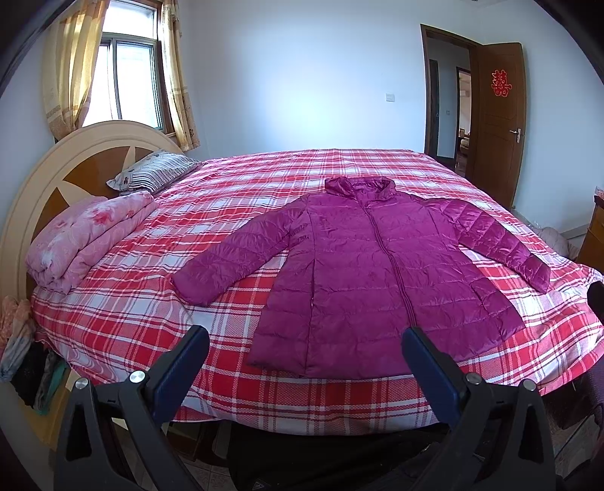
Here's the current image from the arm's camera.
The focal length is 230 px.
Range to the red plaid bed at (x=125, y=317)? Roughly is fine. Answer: Roughly 0.35 meters
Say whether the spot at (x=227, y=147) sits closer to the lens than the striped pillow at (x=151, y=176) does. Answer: No
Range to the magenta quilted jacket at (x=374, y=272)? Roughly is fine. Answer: Roughly 0.40 meters
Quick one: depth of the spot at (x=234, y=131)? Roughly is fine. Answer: Roughly 2.21 meters
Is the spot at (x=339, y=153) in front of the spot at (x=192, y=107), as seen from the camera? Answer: Yes
